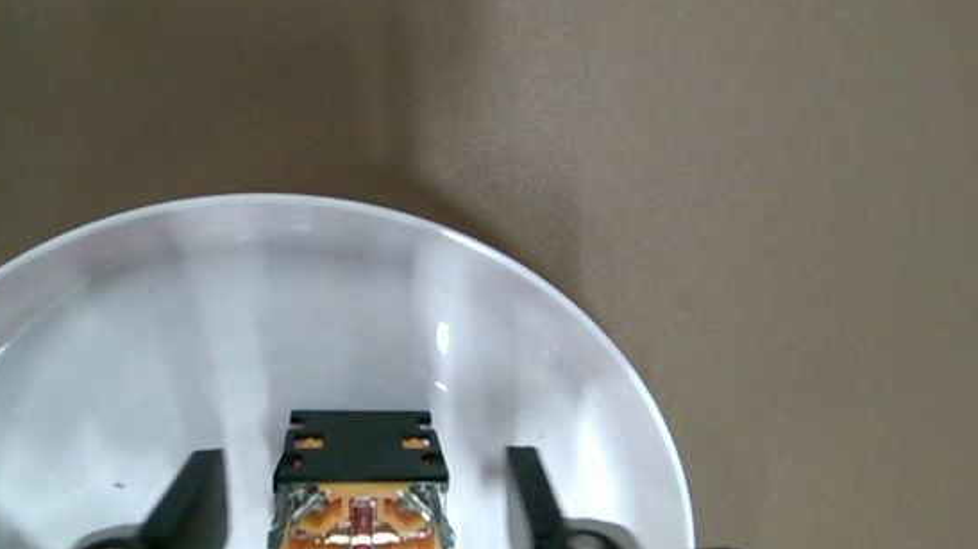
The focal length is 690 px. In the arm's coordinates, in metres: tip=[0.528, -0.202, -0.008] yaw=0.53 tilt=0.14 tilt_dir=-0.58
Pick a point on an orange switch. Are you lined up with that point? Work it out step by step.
Orange switch: pixel (362, 510)
Where the gripper would land: (364, 476)
Gap right in the image ≈ 0.000 m
Gap up in the image ≈ 0.012 m, ignoring height (the point only appears below the landing spot because of the viewpoint)
Image right, in the arm's axes = (cos(yaw), sin(yaw)) = (cos(0.53), sin(0.53)) = (0.863, 0.506)
Image up, in the arm's axes = (-sin(yaw), cos(yaw)) = (-0.506, 0.863)
Move = gap right × image right + gap up × image up = 0.000 × (0.863, 0.506) + 0.012 × (-0.506, 0.863) = (-0.006, 0.010) m
Target = tip + move = (0.528, -0.202) + (-0.006, 0.010) = (0.522, -0.192) m
Length of the move = √((-0.006)² + 0.010²) = 0.012 m
Lined up (within 0.02 m)? 0.012 < 0.02, so yes
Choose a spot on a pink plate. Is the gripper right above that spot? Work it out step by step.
Pink plate: pixel (47, 331)
Where the gripper would land: (364, 476)
Gap right in the image ≈ -0.065 m
Gap up in the image ≈ 0.042 m
Image right, in the arm's axes = (cos(yaw), sin(yaw)) = (cos(0.53), sin(0.53)) = (0.863, 0.506)
Image up, in the arm's axes = (-sin(yaw), cos(yaw)) = (-0.506, 0.863)
Move = gap right × image right + gap up × image up = -0.065 × (0.863, 0.506) + 0.042 × (-0.506, 0.863) = (-0.077, 0.003) m
Target = tip + move = (0.528, -0.202) + (-0.077, 0.003) = (0.451, -0.199) m
Length of the move = √((-0.077)² + 0.003²) = 0.077 m
Lined up (within 0.02 m)? 0.077 ≥ 0.02, so no
